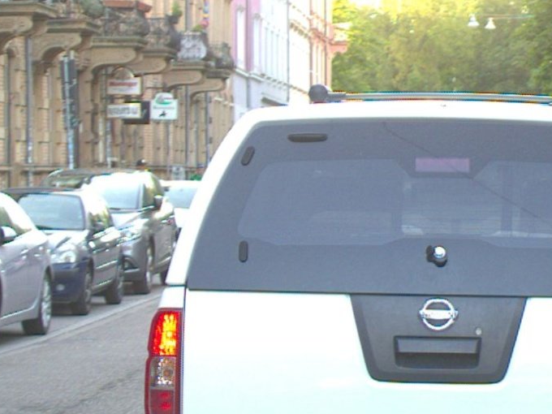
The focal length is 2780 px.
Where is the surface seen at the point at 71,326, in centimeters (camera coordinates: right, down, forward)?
(-208, 121, 2844)

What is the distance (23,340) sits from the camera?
85.8 feet

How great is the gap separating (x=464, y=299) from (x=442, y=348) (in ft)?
0.51

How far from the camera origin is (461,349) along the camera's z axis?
7.85 metres

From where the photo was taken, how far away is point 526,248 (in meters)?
9.33

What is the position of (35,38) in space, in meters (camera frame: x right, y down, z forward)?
(-4.55, -3.16, 52.77)

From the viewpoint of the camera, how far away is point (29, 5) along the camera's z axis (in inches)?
1933

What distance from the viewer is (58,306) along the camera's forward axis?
2737 cm

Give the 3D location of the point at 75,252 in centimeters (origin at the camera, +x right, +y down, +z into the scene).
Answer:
(-203, 45, 2826)

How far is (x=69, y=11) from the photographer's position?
5070 cm

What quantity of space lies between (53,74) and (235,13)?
2310 cm

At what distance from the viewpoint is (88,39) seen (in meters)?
54.8

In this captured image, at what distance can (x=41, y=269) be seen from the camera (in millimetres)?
26269

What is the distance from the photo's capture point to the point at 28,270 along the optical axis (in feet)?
84.1
